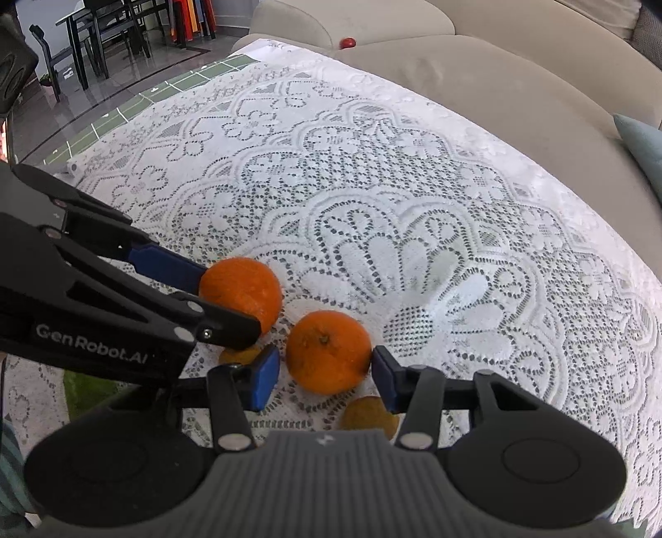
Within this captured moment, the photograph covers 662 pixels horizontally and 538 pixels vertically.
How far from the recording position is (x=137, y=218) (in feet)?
0.774

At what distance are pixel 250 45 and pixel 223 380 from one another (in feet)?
2.133

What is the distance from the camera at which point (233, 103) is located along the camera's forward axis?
13.28 inches

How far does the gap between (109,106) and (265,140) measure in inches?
76.62

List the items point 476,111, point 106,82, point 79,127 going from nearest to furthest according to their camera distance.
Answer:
1. point 476,111
2. point 79,127
3. point 106,82

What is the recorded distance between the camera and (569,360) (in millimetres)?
173

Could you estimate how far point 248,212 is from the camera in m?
0.237

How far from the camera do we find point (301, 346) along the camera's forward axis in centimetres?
13.5

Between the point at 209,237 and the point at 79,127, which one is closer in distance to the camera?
the point at 209,237

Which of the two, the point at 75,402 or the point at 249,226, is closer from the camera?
the point at 75,402

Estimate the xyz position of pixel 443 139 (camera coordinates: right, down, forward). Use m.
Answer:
(0.130, -0.155, 0.302)

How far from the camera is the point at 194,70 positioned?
16.80 inches

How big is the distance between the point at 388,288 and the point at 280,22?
710mm

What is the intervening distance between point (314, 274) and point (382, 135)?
0.186m

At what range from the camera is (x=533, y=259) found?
8.62 inches

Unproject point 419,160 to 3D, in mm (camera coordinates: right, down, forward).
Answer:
(91, -115, 278)

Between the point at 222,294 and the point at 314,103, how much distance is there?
28.6 cm

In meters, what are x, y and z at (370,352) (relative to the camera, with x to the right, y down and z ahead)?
(0.020, 0.034, 0.138)

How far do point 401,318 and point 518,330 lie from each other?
8.9cm

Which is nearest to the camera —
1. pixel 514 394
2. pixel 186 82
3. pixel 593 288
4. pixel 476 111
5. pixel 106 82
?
pixel 514 394

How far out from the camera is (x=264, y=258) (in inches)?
8.44

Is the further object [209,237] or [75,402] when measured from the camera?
[209,237]

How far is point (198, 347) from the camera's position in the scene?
0.179 m
